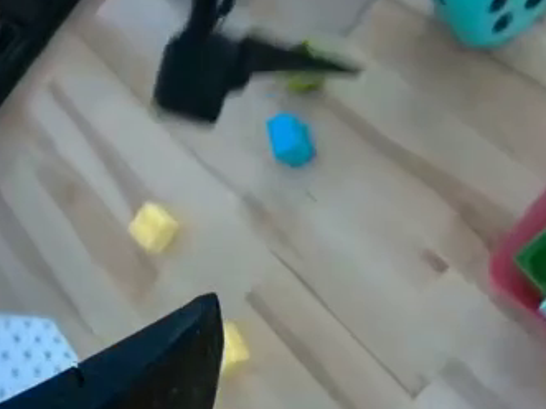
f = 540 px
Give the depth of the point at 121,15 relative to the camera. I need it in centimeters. The camera is 61.4 centimeters from the point at 121,15.
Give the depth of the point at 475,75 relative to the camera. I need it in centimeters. The camera is 39.4 centimeters from the point at 475,75.
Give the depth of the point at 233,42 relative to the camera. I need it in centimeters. The camera is 25.7 centimeters from the point at 233,42.
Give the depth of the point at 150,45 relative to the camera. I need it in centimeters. The camera is 57.9 centimeters from the point at 150,45.
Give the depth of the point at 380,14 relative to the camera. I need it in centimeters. The camera is 45.1 centimeters from the point at 380,14.
